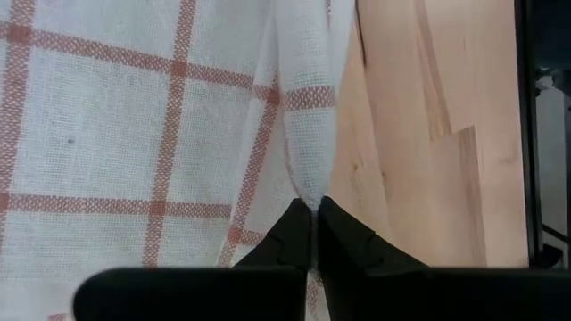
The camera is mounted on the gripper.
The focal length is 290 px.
Question: In this picture, how far from the camera is the towel at [134, 134]? Use centimetres. Tell me briefly.
Answer: 12.8 centimetres from the camera.

Question: Need to know the nearer one: pixel [395, 109] or pixel [32, 37]. Tell me briefly.
Answer: Pixel [32, 37].

Question: Can you measure the towel at [134, 134] to pixel [395, 109]? Use centimetres. Tell me briefly.
Answer: About 14.6 centimetres apart.

Question: What's the distance from my viewpoint to pixel [243, 204]? Use centimetres. Tell me briefly.
Answer: Looks like 14.7 centimetres.

